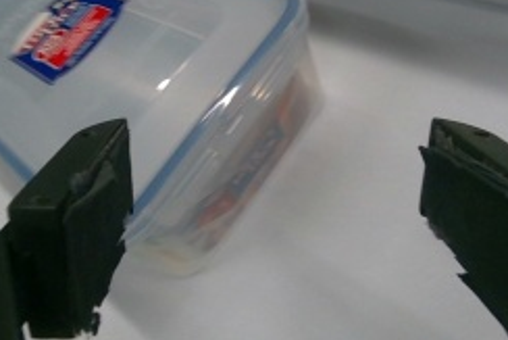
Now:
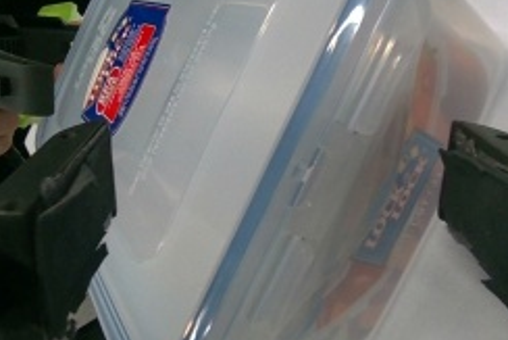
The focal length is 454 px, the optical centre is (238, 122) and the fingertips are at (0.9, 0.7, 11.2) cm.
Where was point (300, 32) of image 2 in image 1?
[231, 48]
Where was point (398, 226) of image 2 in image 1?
[251, 177]
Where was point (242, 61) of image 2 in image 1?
[187, 54]
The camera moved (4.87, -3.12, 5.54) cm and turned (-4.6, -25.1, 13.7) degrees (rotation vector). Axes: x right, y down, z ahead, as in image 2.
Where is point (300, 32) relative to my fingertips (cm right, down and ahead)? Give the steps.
Same point in image 1: (231, 48)
Lens distortion: small
With the camera's turn undone = (231, 48) rotated by (4.6, 25.1, -13.7) degrees = (417, -20)
Parallax in x = 417 − 300 = 117 px
Pixels from centre = 417 − 238 = 179 px
Depth = (focal length × move right − pixels from centre × move ahead) ÷ parallax = (454 × 4.87 − 179 × 5.54) ÷ 117 = (2210.98 − 991.66) ÷ 117 = 1219.32 ÷ 117 = 10.4 cm
Right of the camera = (x − centre x) × depth ÷ focal length = (300 − 238) × 10.4 ÷ 454 = 1.4 cm
Down from the camera = (y − centre y) × depth ÷ focal length = (32 − 122) × 10.4 ÷ 454 = -2.1 cm
Offset = (right, down, depth) − fingertips = (1.4, -2.1, 10.4) − (0.9, 0.7, 11.2) = (0.5, -2.8, -0.8) cm
Is that point where the fingertips would close? no
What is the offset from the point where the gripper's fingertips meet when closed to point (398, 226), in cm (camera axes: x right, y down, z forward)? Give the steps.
Same point in image 1: (251, 177)
Lens distortion: small
With the camera's turn undone = (251, 177) rotated by (4.6, 25.1, -13.7) degrees = (474, 113)
Parallax in y = 113 − 226 = -113 px
Pixels from centre = 113 − 122 = -9 px
Depth = (focal length × move down − pixels from centre × move ahead) ÷ parallax = (454 × (-3.12) − (-9) × 5.54) ÷ (-113) = (-1416.48 − (-49.86)) ÷ (-113) = -1366.62 ÷ (-113) = 12.1 cm
Right of the camera = (x − centre x) × depth ÷ focal length = (398 − 238) × 12.1 ÷ 454 = 4.3 cm
Down from the camera = (y − centre y) × depth ÷ focal length = (226 − 122) × 12.1 ÷ 454 = 2.8 cm
Offset = (right, down, depth) − fingertips = (4.3, 2.8, 12.1) − (0.9, 0.7, 11.2) = (3.4, 2.1, 0.9) cm
Is that point where the fingertips would close? no
